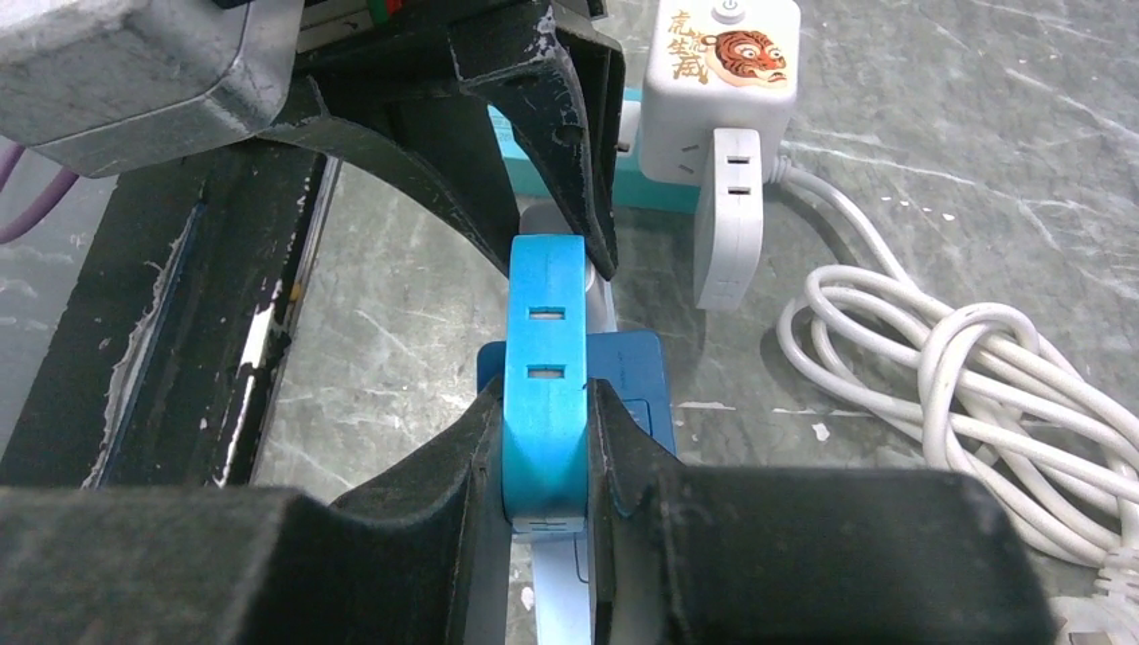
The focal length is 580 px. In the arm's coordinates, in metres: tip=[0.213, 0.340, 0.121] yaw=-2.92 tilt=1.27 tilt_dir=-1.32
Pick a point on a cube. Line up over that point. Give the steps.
Cube: pixel (719, 81)
Spot straight below the gripper: (557, 393)
Error right in the image ≈ 0.054 m
Error up in the image ≈ 0.122 m
Image right, in the arm's axes = (cos(yaw), sin(yaw)) = (cos(-2.92), sin(-2.92)) = (-0.976, -0.220)
Image up, in the arm's axes = (-sin(yaw), cos(yaw)) = (0.220, -0.976)
Move = error right · image right + error up · image up = 0.054 · (-0.976, -0.220) + 0.122 · (0.220, -0.976) = (-0.026, -0.131) m
Target = tip + move = (0.213, 0.340) + (-0.026, -0.131) = (0.187, 0.209) m
Length of the move = √((-0.026)² + (-0.131)²) = 0.134 m
Lined up before the move (within 0.02 m)? 0.134 ≥ 0.02, so no
